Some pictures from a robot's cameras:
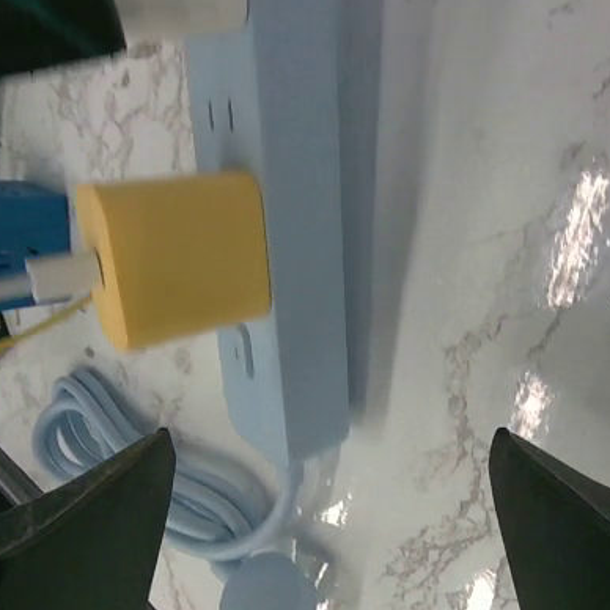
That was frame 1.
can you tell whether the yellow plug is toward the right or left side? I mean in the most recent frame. left
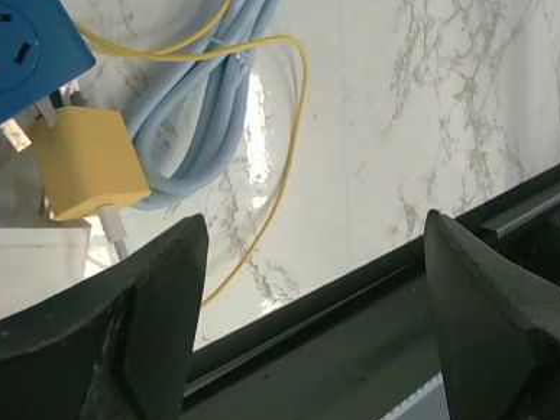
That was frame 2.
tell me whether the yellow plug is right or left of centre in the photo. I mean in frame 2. left
